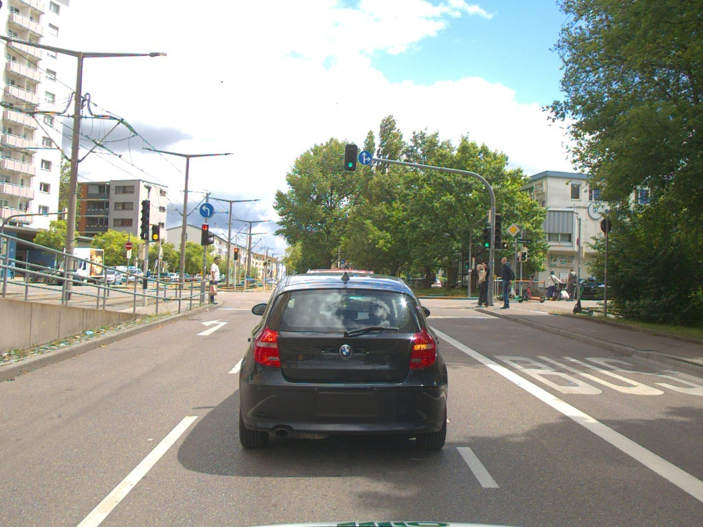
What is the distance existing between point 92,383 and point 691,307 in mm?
16536

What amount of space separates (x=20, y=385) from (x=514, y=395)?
6.11 meters

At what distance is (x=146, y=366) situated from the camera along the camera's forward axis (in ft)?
34.9

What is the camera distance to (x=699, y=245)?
20.8m

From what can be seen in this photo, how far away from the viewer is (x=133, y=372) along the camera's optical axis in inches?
391

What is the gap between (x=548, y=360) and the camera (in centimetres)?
1216

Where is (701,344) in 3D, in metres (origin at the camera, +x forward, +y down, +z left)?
(14.04, 1.53, -6.95)

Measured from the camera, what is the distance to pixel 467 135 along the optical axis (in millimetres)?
71457

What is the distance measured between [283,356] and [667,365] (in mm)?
8778

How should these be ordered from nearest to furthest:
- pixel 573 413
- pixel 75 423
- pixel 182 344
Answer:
pixel 75 423 < pixel 573 413 < pixel 182 344

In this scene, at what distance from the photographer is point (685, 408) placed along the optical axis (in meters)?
7.95

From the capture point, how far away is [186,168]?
5261 centimetres

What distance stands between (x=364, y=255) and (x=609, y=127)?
57892 mm

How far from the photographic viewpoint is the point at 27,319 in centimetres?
1101

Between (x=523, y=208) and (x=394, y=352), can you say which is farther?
(x=523, y=208)

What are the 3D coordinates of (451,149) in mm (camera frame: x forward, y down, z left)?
(73038, -11212, -10341)

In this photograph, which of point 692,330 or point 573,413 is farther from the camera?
point 692,330

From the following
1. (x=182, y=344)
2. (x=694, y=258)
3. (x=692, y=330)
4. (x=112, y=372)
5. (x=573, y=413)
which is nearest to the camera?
(x=573, y=413)

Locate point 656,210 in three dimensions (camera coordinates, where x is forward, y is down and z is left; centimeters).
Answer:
(2174, -156, -937)

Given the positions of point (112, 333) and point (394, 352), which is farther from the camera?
point (112, 333)

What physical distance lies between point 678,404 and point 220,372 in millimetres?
5962

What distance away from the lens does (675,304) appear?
65.6 ft

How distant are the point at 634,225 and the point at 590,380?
14.1 meters
